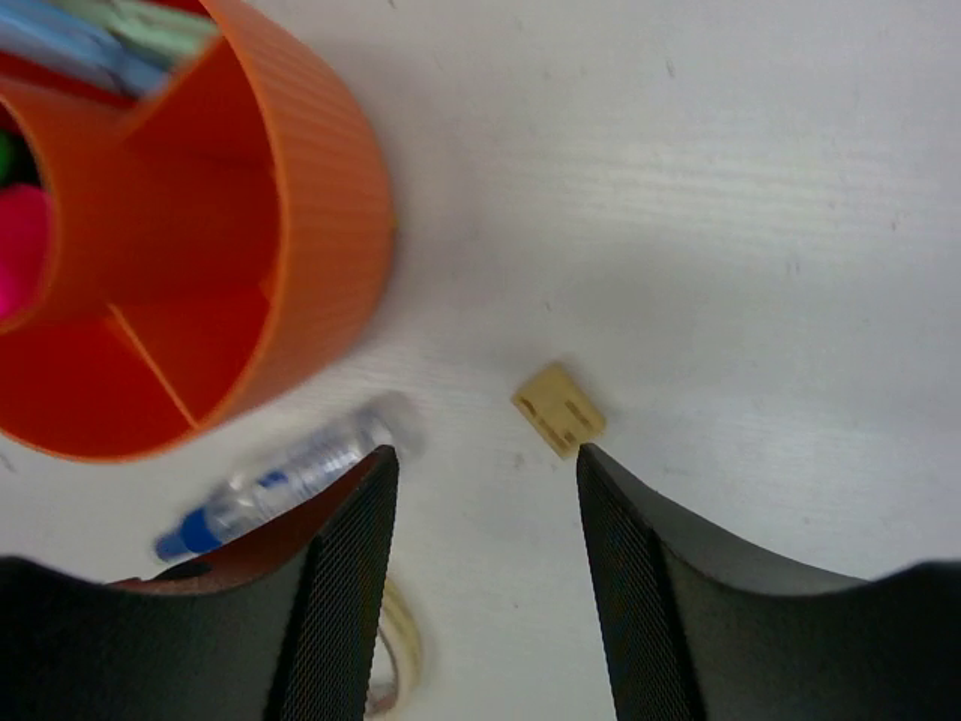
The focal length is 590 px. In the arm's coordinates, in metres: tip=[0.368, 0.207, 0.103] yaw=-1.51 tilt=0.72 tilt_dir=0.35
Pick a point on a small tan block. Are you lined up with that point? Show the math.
Small tan block: at (551, 401)
Where the gripper would land, going straight down: (541, 378)
Gap right in the picture ≈ 0.005 m
Gap up in the picture ≈ -0.008 m
Picture right, in the arm's axes = (cos(yaw), sin(yaw)) = (cos(-1.51), sin(-1.51)) = (0.061, -0.998)
Picture up, in the arm's axes = (-sin(yaw), cos(yaw)) = (0.998, 0.061)
Move = gap right * picture right + gap up * picture up = 0.005 * (0.061, -0.998) + (-0.008) * (0.998, 0.061) = (-0.008, -0.005) m
Target = tip + move = (0.368, 0.207) + (-0.008, -0.005) = (0.360, 0.202) m
Distance to move = sqrt((-0.008)^2 + (-0.005)^2) = 0.009 m
Lined up (within 0.02 m)? 0.009 < 0.02, so yes
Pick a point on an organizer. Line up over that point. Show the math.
Organizer: at (218, 262)
Where the gripper would land, going straight down: (541, 378)
Gap right in the picture ≈ -0.094 m
Gap up in the picture ≈ 0.045 m
Picture right, in the arm's axes = (cos(yaw), sin(yaw)) = (cos(-1.51), sin(-1.51)) = (0.061, -0.998)
Picture up, in the arm's axes = (-sin(yaw), cos(yaw)) = (0.998, 0.061)
Move = gap right * picture right + gap up * picture up = -0.094 * (0.061, -0.998) + 0.045 * (0.998, 0.061) = (0.039, 0.097) m
Target = tip + move = (0.368, 0.207) + (0.039, 0.097) = (0.407, 0.304) m
Distance to move = sqrt(0.039^2 + 0.097^2) = 0.105 m
Lined up before moving (within 0.02 m)? 0.105 >= 0.02, so no
